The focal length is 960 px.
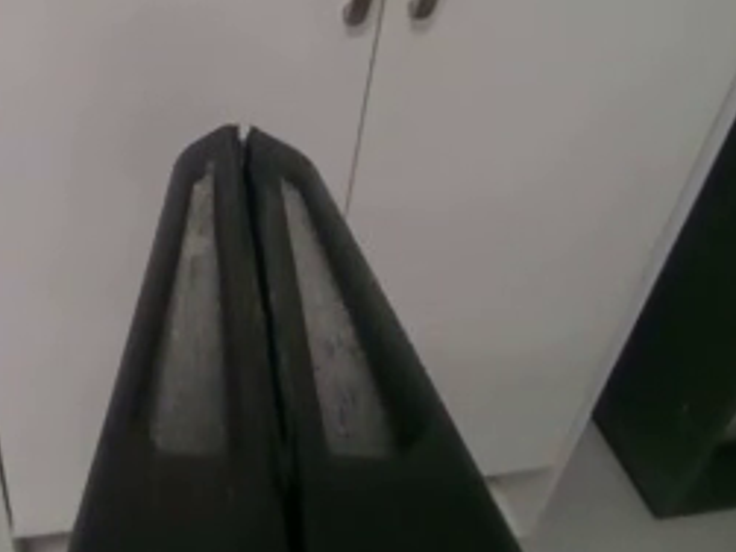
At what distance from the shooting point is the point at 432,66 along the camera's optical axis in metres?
0.521

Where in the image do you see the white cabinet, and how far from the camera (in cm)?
(197, 45), 45.7 cm

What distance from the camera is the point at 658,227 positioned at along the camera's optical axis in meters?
0.684

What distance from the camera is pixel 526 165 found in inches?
23.66

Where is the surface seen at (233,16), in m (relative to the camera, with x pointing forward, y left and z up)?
(0.452, 0.065, 0.125)

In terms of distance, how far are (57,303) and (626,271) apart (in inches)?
15.31

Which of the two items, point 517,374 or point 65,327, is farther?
point 517,374

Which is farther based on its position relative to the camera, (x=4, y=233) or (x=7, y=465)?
(x=7, y=465)

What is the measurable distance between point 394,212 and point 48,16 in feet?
0.821

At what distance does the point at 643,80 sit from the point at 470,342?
219 mm

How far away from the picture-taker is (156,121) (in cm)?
47.8

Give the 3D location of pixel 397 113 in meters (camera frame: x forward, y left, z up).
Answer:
(0.536, -0.014, 0.089)

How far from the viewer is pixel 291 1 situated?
0.460m

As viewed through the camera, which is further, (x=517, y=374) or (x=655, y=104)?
(x=517, y=374)

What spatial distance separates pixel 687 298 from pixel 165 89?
59.4 cm

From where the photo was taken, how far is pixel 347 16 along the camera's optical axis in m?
0.472

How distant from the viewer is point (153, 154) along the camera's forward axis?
1.614 ft

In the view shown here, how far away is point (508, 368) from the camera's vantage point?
750 millimetres
